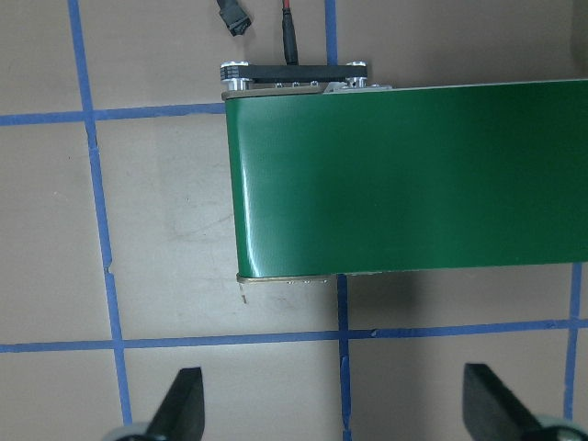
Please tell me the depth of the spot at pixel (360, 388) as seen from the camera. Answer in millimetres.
459 mm or so.
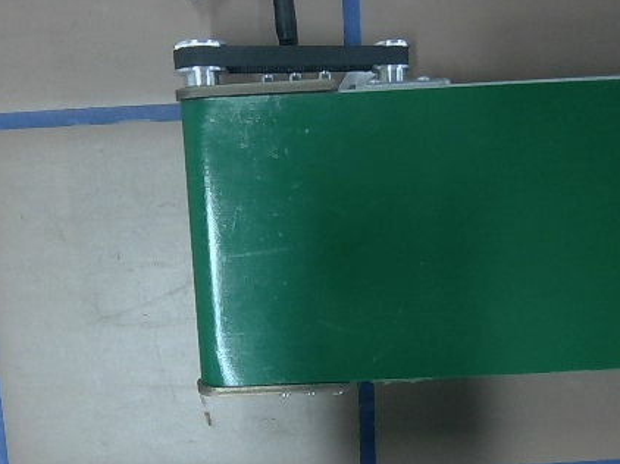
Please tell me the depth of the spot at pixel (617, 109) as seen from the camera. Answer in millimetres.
350 mm or so.
